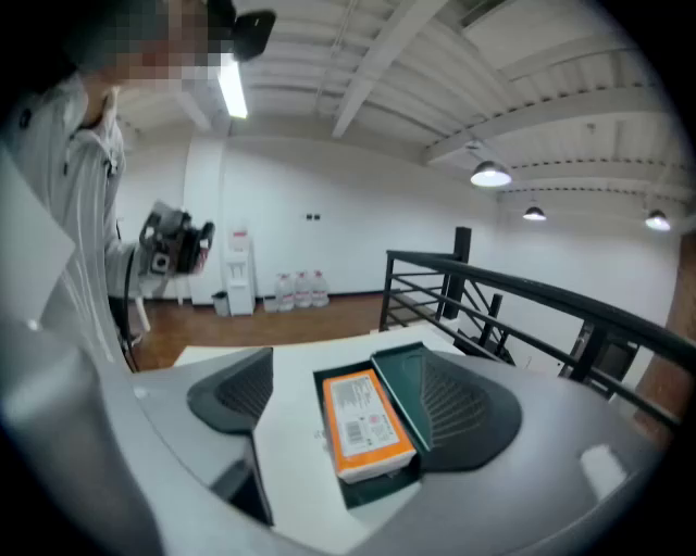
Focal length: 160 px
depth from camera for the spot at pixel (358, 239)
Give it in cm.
285.4 centimetres
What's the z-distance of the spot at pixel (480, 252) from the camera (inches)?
157.2 inches
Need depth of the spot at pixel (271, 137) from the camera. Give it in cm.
193.9 centimetres
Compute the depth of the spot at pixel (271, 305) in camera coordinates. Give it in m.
2.369 metres
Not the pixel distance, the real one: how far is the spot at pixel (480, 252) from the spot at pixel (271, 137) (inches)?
220.2 inches
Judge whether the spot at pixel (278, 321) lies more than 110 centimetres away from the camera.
yes
